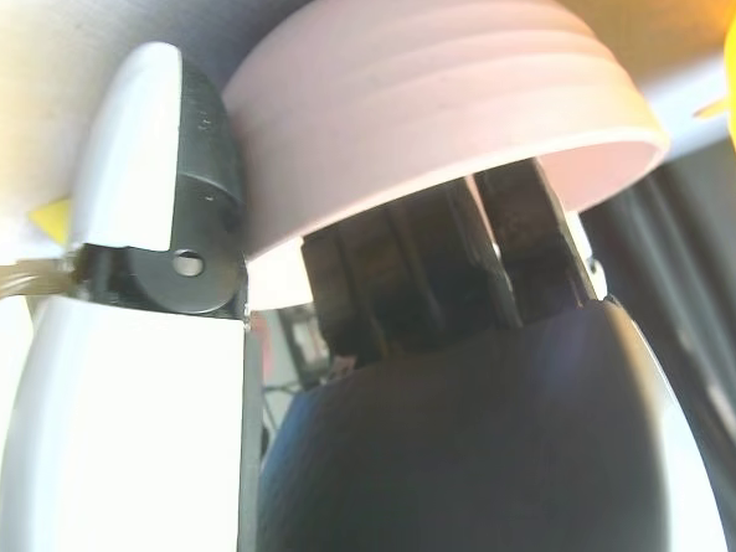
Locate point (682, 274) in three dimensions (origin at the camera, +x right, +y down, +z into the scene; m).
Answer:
(0.571, -0.003, 0.708)

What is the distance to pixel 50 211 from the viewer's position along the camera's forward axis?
0.179m

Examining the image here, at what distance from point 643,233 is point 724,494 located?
487 millimetres

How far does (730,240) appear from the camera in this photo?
2.194 feet

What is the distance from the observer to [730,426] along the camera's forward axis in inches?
25.85

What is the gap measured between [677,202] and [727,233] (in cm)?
9.8

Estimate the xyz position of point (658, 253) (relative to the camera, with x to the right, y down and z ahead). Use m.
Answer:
(0.542, -0.042, 0.731)

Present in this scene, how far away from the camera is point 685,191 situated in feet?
2.335

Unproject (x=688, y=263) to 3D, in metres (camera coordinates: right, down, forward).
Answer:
(0.580, -0.023, 0.703)

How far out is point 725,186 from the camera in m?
0.679

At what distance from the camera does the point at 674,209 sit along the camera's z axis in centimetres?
72.0

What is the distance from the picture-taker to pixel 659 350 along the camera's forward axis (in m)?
0.724

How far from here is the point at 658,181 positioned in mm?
735

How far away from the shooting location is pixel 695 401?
688 mm
